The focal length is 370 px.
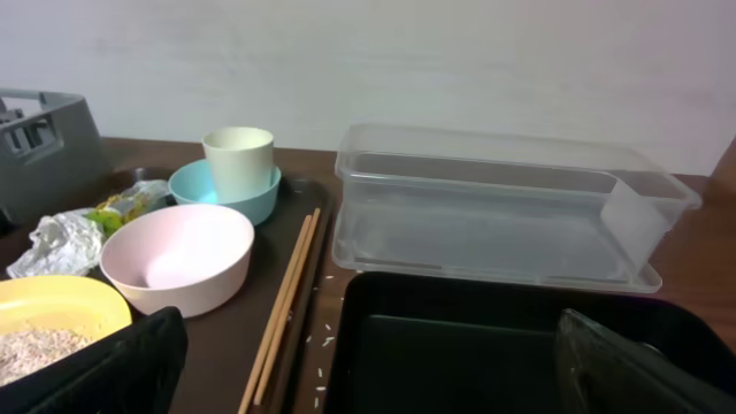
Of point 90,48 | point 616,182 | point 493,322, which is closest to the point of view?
point 493,322

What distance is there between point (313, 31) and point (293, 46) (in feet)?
0.117

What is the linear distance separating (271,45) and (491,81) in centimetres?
32.3

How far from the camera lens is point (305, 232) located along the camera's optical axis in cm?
40.6

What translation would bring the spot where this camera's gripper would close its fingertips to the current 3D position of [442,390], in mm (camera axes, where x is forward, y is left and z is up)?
(166, -55, -95)

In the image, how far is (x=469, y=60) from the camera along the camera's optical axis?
20.90 inches

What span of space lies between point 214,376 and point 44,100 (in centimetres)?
47.3

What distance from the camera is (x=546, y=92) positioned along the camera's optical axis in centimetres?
54.7

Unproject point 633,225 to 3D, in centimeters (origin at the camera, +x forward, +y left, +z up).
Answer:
(34.6, -25.1, -1.9)

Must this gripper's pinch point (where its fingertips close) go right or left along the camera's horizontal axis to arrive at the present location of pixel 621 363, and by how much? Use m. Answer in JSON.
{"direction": "right", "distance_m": 0.050}

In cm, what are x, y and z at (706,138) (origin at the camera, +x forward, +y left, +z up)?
(56.8, -52.6, 10.3)

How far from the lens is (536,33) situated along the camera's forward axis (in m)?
0.509

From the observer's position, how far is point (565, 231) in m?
0.342

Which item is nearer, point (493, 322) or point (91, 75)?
point (493, 322)

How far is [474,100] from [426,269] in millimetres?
314

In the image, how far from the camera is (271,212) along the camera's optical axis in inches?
17.21

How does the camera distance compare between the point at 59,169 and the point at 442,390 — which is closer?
the point at 442,390

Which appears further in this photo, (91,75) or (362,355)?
(91,75)

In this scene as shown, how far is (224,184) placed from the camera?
398 millimetres

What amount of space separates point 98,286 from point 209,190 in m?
0.161

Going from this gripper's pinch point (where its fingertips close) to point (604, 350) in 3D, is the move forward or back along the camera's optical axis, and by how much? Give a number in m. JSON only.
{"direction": "back", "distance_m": 0.019}

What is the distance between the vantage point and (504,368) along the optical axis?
0.280 metres

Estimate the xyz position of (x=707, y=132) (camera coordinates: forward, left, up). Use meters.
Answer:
(0.564, -0.523, 0.111)

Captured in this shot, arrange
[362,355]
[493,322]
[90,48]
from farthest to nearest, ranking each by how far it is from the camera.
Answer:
[90,48] → [493,322] → [362,355]

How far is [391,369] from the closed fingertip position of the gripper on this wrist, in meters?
0.199

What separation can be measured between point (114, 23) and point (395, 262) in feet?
1.731

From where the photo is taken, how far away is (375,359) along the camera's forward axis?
0.918ft
